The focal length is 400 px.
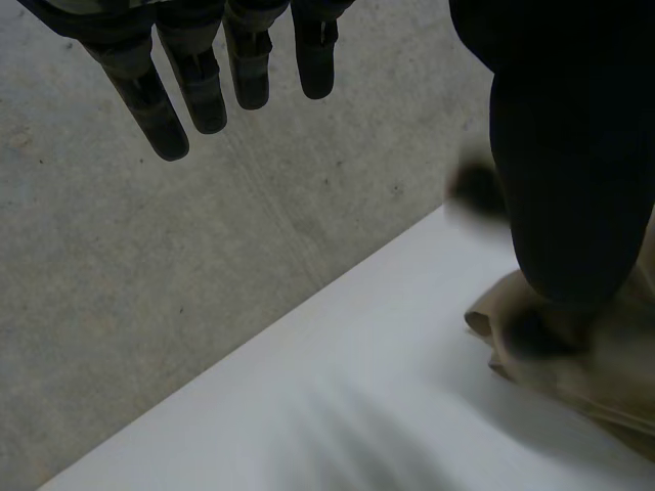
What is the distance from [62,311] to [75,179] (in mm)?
184

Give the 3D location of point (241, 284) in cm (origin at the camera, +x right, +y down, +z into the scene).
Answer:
(-14.0, 5.8, 64.3)

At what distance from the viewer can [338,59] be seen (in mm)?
680

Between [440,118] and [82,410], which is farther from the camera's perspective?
[440,118]

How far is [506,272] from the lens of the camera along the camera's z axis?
0.421 m

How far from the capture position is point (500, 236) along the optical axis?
0.507m

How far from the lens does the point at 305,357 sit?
19.18 inches

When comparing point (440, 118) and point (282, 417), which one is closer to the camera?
point (282, 417)

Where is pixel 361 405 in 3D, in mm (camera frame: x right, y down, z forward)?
(29, 136, 347)

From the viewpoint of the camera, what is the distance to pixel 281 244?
0.664m

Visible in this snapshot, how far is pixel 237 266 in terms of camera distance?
63.9 cm

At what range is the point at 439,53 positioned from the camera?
2.474 feet

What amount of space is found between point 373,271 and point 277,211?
0.183m

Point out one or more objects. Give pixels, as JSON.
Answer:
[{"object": "shorts", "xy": [605, 378]}]

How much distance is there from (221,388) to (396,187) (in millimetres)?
449

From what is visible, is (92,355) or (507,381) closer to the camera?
(507,381)

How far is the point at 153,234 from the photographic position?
1.938 feet

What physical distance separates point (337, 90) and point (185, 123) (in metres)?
0.257
